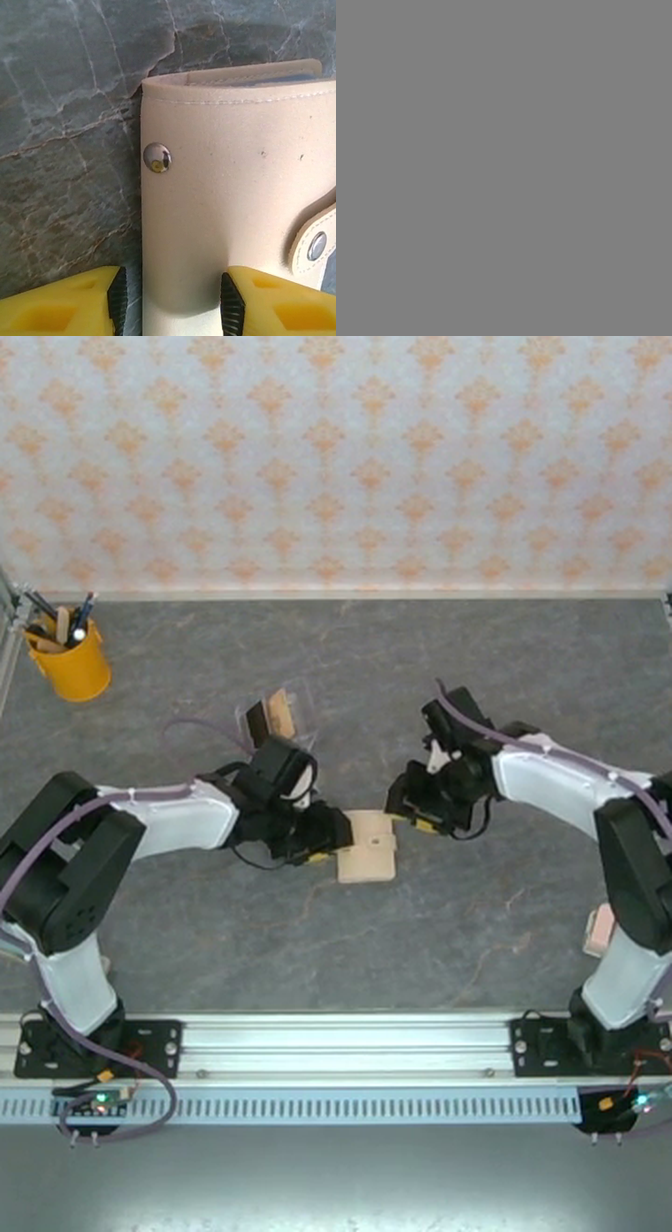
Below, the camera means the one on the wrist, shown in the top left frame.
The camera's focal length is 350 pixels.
Distance from the fingertips to the wallet located at [244, 170]: 37 mm.
